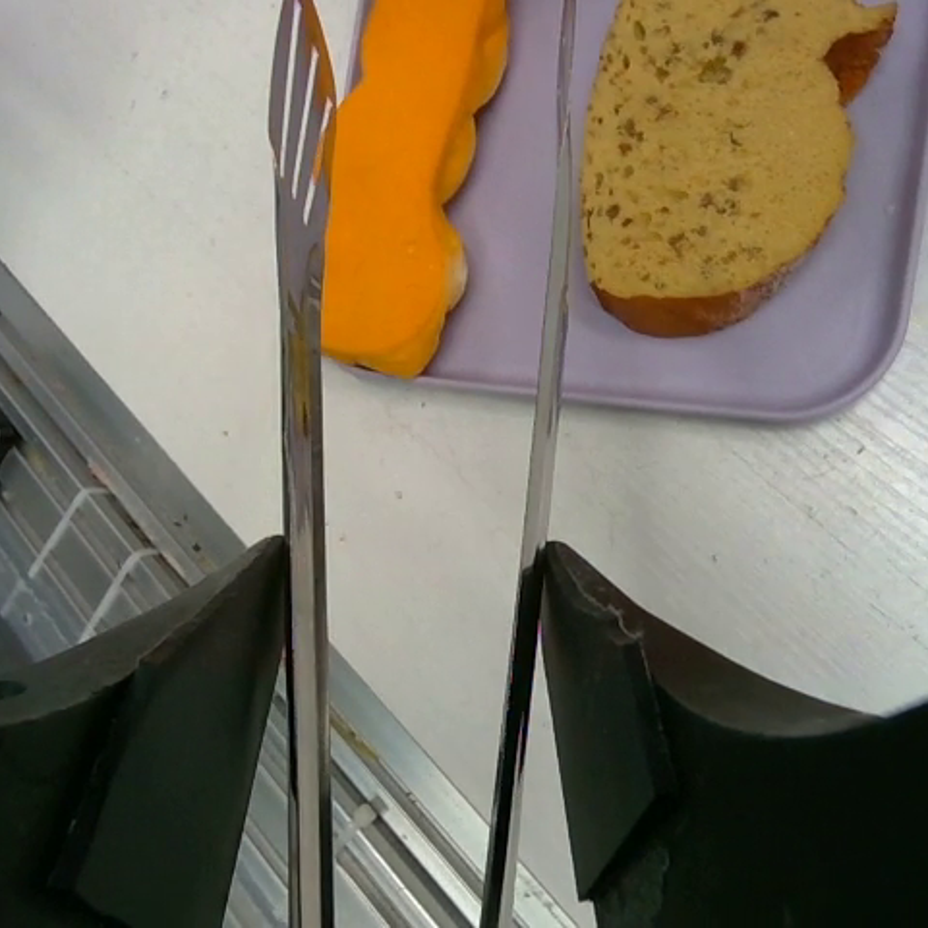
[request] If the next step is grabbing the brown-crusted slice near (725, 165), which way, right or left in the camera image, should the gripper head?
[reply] Right
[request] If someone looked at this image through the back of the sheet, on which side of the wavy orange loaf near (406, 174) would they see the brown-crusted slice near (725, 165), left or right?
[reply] Left
